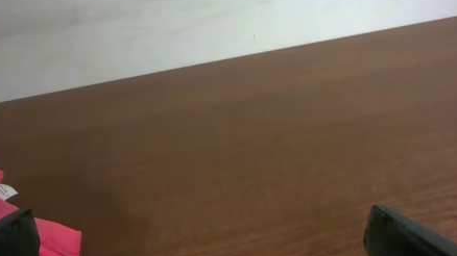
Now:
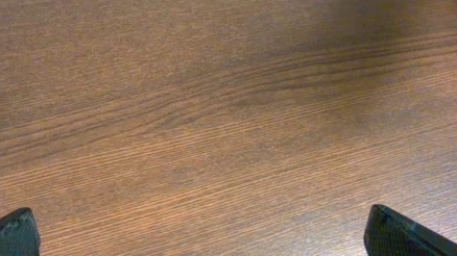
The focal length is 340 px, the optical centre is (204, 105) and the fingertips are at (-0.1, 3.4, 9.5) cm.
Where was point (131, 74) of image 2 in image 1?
[271, 210]
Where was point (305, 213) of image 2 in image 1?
out of view
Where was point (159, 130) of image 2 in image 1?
out of view
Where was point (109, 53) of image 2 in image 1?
[249, 194]
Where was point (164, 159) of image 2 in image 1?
out of view
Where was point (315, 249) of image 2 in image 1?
out of view
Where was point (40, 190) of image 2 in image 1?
out of view
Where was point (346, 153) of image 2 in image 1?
out of view
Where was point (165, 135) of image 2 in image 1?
out of view
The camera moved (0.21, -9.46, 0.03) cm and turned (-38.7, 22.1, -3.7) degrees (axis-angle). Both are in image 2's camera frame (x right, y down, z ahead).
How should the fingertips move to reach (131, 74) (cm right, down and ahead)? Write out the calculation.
In image 1: (271, 210)
Lens distortion: small
Corrected for the turn = (271, 210) rotated by (38.7, -22.1, 3.7) degrees = (134, -33)
Disparity in y = -33 - 74 = -107 px
Pixels from centre = -33 - 105 = -138 px
Depth = (focal length * move down - pixels from centre * move ahead) / disparity = (340 * (-9.46) - (-138) * 0.03) / (-107) = (-3216.4 - (-4.14)) / (-107) = -3212.26 / (-107) = 30.0 cm
Right of the camera = (x - centre x) * depth / focal length = (131 - 204) * 30.0 / 340 = -6.4 cm
Down from the camera = (y - centre y) * depth / focal length = (74 - 105) * 30.0 / 340 = -2.7 cm
Offset = (right, down, depth) - fingertips = (-6.4, -2.7, 30.0) - (-0.1, 3.4, 9.5) = (-6.3, -6.1, 20.5) cm
If I closed now, would that point be between the fingertips? no
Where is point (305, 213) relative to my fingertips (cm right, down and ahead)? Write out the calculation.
In image 1: out of view, so can't triangulate
Estimated depth: about 28.5 cm
Right of the camera = (x - centre x) * depth / focal length = (305 - 204) * 28.5 / 340 = 8.5 cm
Down from the camera = (y - centre y) * depth / focal length = (213 - 105) * 28.5 / 340 = 9.1 cm
Offset = (right, down, depth) - fingertips = (8.5, 9.1, 28.5) - (-0.1, 3.4, 9.5) = (8.6, 5.7, 19.0) cm
If I closed now, would that point be between the fingertips? no
